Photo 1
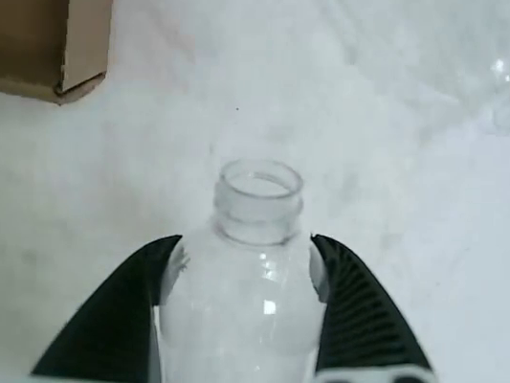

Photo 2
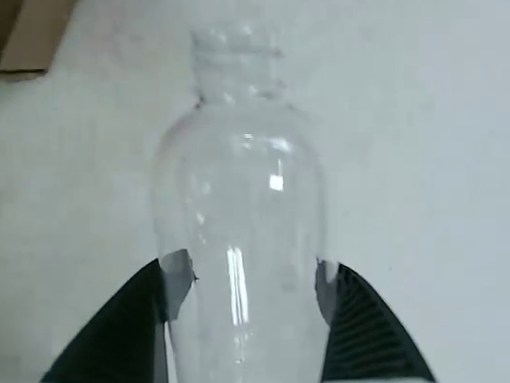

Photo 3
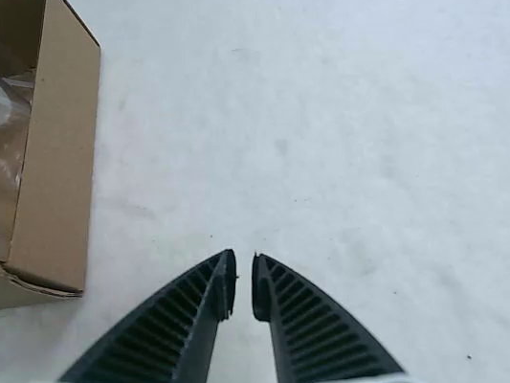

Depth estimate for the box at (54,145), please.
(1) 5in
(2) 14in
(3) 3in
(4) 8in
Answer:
(4) 8in
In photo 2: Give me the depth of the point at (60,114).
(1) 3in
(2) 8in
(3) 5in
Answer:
(2) 8in
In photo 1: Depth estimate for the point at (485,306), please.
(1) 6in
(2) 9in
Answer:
(2) 9in
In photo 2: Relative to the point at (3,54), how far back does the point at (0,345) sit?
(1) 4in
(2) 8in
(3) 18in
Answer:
(1) 4in
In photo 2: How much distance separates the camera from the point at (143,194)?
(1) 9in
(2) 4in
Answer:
(1) 9in
